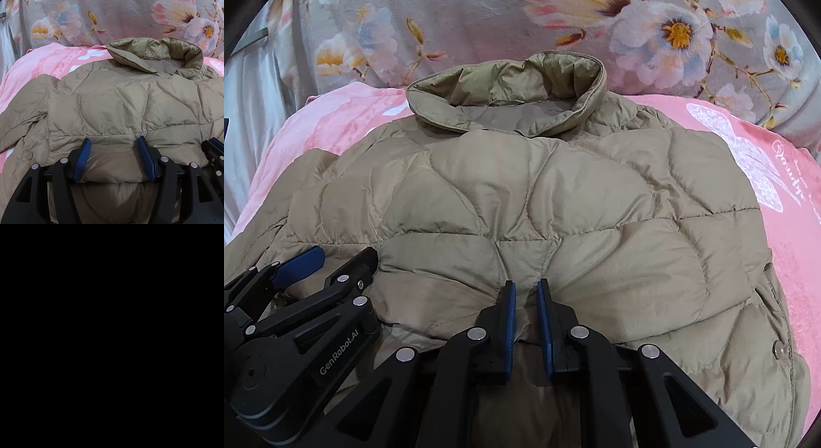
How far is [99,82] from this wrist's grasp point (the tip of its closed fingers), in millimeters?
113

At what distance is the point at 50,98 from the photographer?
0.17 meters

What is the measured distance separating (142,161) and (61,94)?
170 mm

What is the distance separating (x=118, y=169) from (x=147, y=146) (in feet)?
0.11

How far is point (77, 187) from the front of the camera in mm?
80

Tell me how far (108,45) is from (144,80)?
0.13 metres

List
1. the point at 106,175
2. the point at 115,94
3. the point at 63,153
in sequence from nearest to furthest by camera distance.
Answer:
the point at 106,175 → the point at 63,153 → the point at 115,94

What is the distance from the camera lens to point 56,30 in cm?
33.0

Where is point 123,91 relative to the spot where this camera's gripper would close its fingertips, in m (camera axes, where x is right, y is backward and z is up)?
(0.013, -0.005, 0.060)

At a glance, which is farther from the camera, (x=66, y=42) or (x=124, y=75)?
(x=66, y=42)

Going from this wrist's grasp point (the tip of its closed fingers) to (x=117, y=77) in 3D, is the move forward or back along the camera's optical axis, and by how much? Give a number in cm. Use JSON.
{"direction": "forward", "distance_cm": 6.9}

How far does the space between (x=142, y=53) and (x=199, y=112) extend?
21.6 centimetres

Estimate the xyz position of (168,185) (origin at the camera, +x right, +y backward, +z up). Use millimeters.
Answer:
(33, -45, -44)

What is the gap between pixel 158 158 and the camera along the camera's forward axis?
0.239 ft

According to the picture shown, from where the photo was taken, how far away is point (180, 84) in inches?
5.22

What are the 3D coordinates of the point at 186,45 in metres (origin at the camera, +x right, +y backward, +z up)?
(0.181, -0.172, 0.161)

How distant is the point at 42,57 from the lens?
0.30 meters

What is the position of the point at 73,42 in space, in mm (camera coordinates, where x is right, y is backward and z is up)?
(-183, -401, 326)

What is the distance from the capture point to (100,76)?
0.689 feet

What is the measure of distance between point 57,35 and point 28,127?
466 mm

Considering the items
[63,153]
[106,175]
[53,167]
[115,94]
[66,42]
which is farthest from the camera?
[66,42]

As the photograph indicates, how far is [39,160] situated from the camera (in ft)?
0.32

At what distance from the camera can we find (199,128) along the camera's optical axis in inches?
4.18

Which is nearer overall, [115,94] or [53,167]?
[53,167]

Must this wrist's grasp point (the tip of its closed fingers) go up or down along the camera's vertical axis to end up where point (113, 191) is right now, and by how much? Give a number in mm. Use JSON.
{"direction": "down", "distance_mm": 35}

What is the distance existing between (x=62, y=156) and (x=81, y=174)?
1.65 inches
